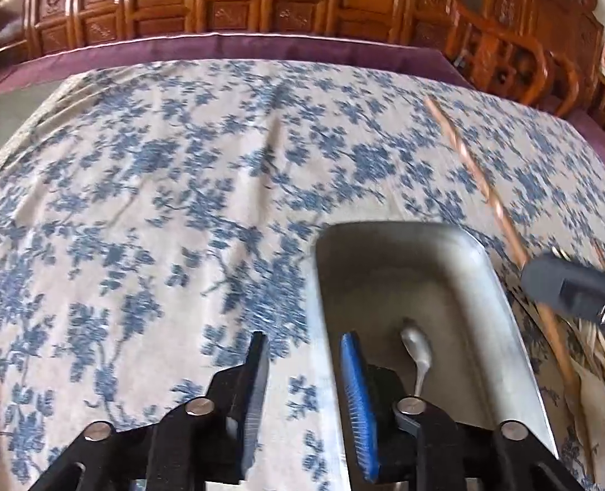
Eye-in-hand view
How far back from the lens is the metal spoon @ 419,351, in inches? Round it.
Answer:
9
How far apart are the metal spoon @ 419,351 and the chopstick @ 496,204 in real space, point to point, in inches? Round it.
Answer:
8
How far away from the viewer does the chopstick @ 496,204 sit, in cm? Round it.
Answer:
33
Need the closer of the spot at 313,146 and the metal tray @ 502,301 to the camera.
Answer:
metal tray @ 502,301
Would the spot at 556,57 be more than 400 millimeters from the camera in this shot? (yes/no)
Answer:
Yes
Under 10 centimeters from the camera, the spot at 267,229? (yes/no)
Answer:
No
